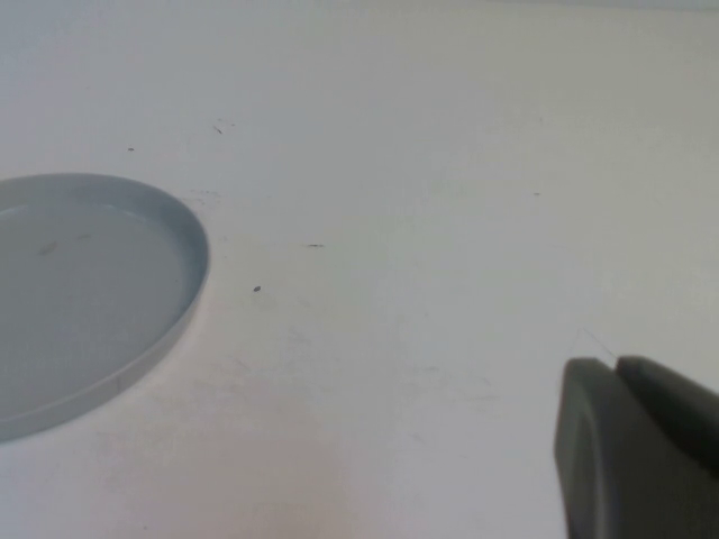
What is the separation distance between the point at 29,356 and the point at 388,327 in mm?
159

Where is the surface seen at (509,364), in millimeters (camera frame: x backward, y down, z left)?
(-300, 39, -71)

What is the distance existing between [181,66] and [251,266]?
0.254 metres

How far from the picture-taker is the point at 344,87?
50.9cm

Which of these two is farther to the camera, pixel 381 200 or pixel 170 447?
pixel 381 200

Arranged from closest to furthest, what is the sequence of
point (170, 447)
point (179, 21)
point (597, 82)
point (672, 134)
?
1. point (170, 447)
2. point (672, 134)
3. point (597, 82)
4. point (179, 21)

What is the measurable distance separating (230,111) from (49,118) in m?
0.120

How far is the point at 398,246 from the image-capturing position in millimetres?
363

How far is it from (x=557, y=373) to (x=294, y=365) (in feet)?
0.377

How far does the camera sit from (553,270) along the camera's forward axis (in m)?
0.350

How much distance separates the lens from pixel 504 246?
36.5 centimetres

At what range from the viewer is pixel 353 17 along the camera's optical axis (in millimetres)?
620

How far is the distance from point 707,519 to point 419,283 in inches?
10.77

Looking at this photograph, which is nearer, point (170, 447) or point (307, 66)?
point (170, 447)

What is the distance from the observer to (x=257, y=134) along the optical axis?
452 mm

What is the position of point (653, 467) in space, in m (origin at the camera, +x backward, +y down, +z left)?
(-0.079, 0.022, -0.035)

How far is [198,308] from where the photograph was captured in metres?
0.323

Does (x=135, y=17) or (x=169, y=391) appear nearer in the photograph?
(x=169, y=391)

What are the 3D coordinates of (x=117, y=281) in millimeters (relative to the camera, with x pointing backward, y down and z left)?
(-334, 2, 114)

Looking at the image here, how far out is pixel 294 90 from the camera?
50.4 cm

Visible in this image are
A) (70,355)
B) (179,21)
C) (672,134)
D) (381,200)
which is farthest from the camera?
(179,21)

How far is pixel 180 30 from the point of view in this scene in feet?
1.917

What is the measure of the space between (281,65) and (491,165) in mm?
204
